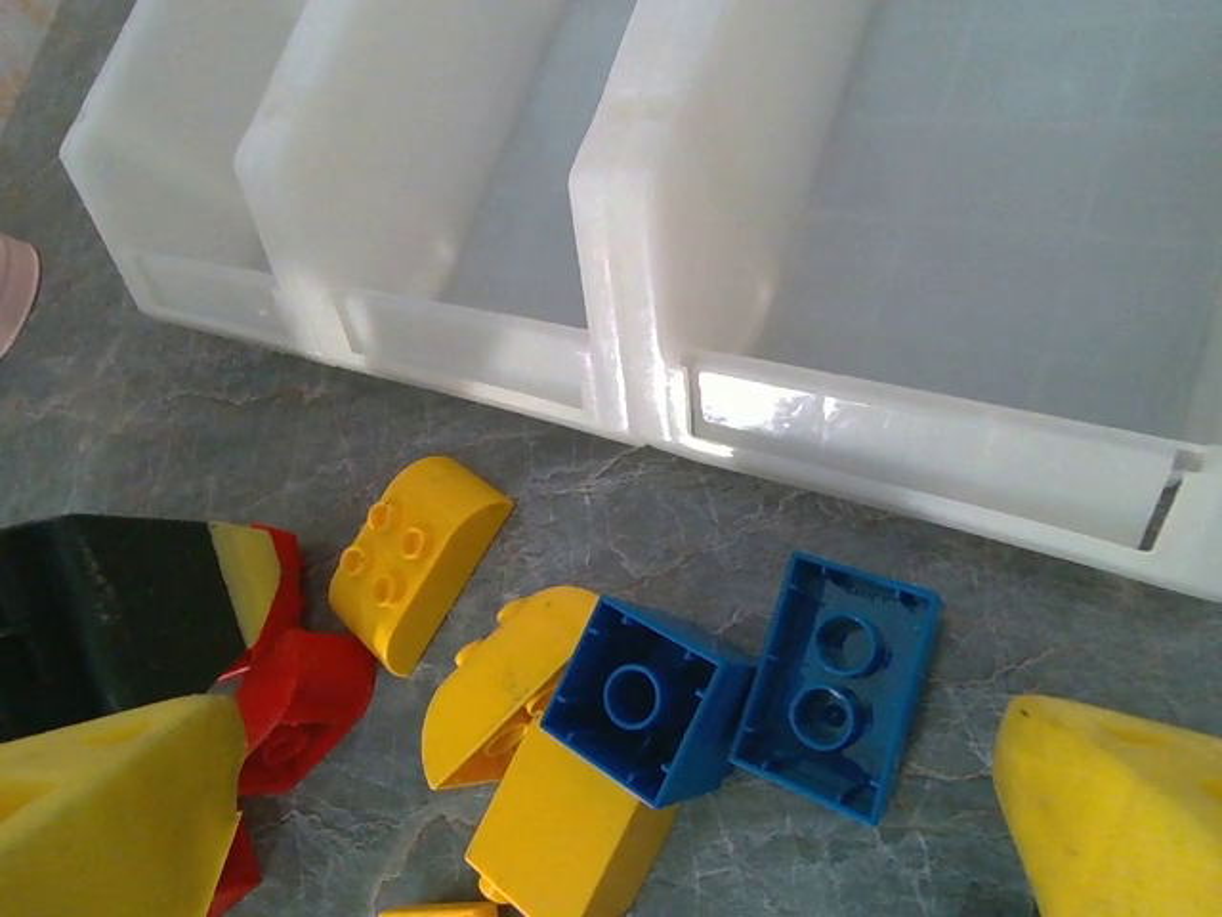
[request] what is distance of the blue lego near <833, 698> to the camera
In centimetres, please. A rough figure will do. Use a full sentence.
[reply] From the viewpoint of this photo, the blue lego near <833, 698> is 16 centimetres away.
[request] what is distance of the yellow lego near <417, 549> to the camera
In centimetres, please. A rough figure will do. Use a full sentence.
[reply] From the viewpoint of this photo, the yellow lego near <417, 549> is 22 centimetres away.
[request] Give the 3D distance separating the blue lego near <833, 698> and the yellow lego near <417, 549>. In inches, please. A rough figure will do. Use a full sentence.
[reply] The yellow lego near <417, 549> lies at a distance from the blue lego near <833, 698> of about 5 inches.
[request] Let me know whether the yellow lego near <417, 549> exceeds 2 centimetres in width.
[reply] Yes.
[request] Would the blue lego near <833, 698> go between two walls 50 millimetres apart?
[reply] Yes.
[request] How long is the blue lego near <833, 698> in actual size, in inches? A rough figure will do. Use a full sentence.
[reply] The longest visible dimension of the blue lego near <833, 698> is 2 inches.
